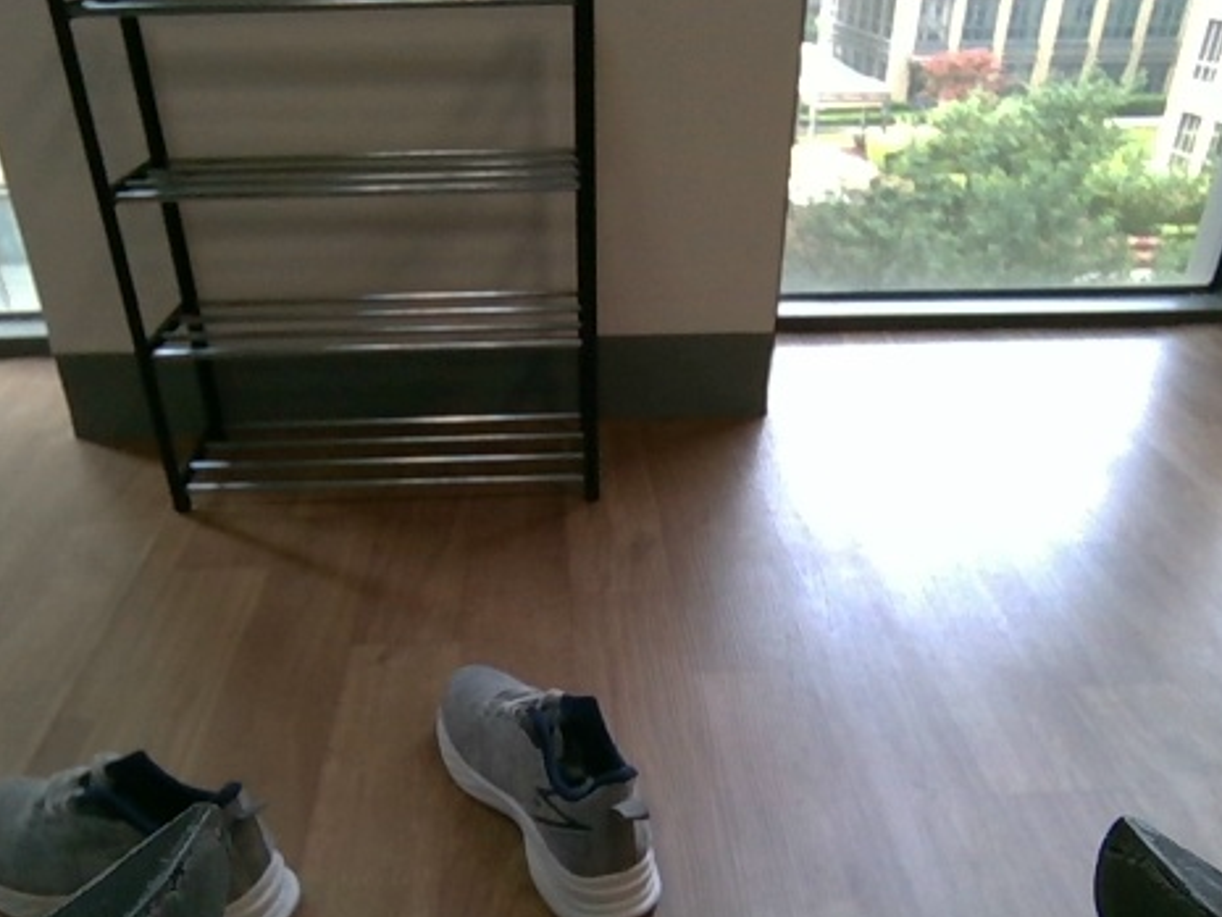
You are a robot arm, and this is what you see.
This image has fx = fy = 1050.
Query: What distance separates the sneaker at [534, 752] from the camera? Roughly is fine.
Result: Somewhere near 70 cm.
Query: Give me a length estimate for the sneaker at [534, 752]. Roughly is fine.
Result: I'd say 22 cm.
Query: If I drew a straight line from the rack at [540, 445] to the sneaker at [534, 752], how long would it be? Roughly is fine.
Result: Somewhere around 70 cm.
